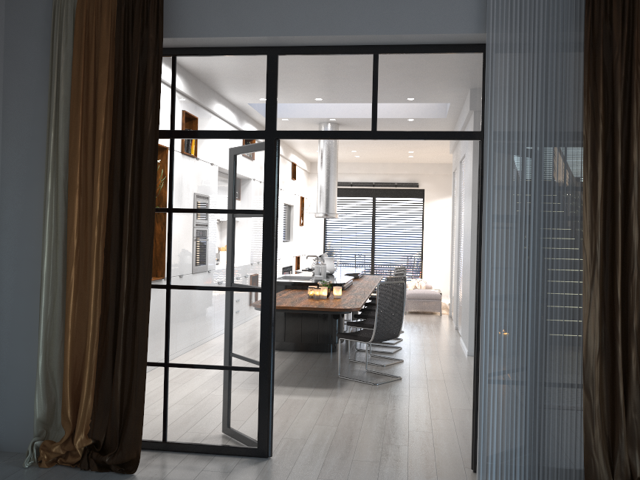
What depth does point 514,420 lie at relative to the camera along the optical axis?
3.83 meters

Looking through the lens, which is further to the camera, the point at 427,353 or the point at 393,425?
the point at 427,353

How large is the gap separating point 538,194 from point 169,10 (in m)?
2.56

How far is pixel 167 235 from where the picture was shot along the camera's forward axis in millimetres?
4399

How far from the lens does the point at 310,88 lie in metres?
4.27

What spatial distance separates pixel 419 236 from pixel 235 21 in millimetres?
13116

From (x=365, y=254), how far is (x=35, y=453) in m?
13.3

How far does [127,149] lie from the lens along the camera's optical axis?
4150mm

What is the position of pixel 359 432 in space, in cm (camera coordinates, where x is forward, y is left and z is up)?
(492, -30, -144)

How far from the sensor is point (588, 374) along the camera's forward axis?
3.61 meters

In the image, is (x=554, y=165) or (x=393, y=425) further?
(x=393, y=425)

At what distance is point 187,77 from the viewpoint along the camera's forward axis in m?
4.38

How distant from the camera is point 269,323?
4.30m

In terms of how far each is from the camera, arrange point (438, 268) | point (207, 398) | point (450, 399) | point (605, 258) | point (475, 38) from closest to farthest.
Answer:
point (605, 258) → point (475, 38) → point (207, 398) → point (450, 399) → point (438, 268)

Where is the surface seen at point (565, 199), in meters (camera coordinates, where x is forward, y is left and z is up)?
(3.79, -1.43, 0.24)

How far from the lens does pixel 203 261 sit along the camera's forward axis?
437 cm

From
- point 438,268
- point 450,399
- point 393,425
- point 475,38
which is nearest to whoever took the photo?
point 475,38

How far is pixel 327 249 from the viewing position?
56.1ft

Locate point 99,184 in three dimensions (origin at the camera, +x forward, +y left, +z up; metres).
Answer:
(4.12, 1.38, 0.35)

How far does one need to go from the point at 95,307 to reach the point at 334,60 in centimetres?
219

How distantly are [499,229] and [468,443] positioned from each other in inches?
69.0

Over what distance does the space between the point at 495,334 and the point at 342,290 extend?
4.29 meters
